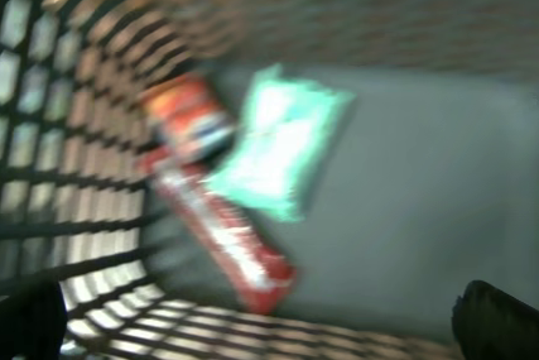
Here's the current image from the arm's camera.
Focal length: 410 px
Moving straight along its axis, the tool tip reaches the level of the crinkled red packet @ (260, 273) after 20.5 centimetres.
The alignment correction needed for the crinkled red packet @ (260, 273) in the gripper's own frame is 0.2 centimetres right and 17.3 centimetres down.
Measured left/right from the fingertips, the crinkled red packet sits 0.2 centimetres right.
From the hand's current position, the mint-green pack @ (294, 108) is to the right.
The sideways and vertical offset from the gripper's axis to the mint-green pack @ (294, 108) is 3.2 centimetres right and 4.8 centimetres down.
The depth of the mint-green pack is 36.4 centimetres.
